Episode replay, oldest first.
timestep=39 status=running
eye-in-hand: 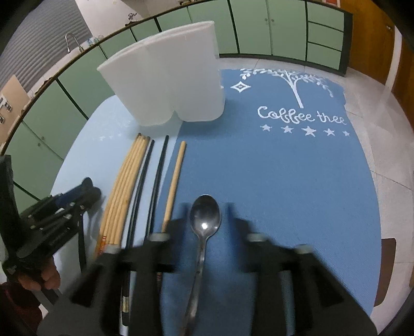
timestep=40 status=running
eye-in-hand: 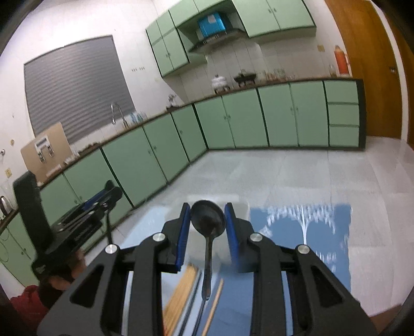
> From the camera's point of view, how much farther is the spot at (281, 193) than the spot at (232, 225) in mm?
1020 mm
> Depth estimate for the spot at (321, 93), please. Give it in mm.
1104 mm
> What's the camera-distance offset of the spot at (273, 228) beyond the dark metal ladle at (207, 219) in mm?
197 mm
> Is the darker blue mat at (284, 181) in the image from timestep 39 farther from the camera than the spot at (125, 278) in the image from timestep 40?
yes
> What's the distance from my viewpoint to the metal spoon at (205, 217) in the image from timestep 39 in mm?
132 mm
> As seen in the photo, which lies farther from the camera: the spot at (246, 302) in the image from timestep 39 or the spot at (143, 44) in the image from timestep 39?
the spot at (143, 44) in the image from timestep 39
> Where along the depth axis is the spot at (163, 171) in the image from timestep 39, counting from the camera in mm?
179 mm
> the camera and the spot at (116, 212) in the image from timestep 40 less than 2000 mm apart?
yes
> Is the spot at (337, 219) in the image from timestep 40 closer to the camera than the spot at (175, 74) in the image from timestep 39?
no
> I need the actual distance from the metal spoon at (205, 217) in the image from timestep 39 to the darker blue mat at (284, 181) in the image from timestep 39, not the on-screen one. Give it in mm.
82 mm
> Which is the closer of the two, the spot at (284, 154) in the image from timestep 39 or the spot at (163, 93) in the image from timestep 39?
the spot at (284, 154) in the image from timestep 39
